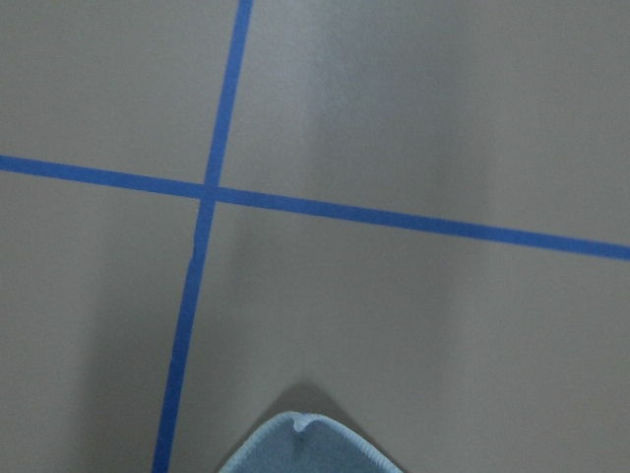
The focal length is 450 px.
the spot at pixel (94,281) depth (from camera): 11.6 in
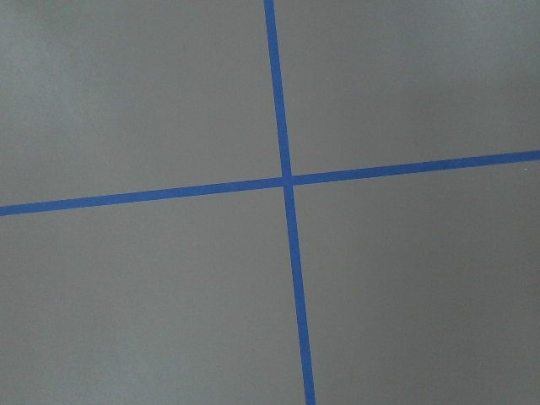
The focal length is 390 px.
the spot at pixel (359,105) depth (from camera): 16.1 in
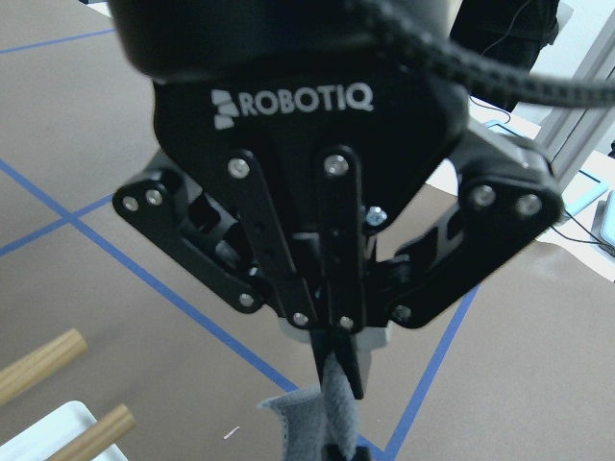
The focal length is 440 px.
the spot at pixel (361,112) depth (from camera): 4.1 in
